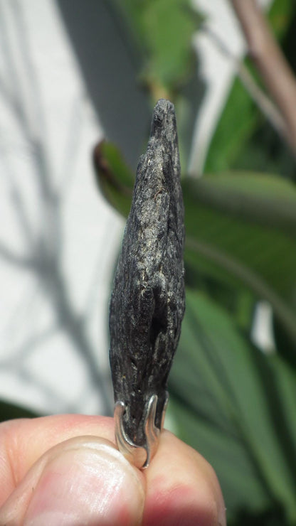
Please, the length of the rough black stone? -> 4.8 cm
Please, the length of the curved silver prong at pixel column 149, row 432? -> 1.1 cm
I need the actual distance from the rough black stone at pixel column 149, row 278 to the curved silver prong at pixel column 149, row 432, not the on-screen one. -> 2.7 cm
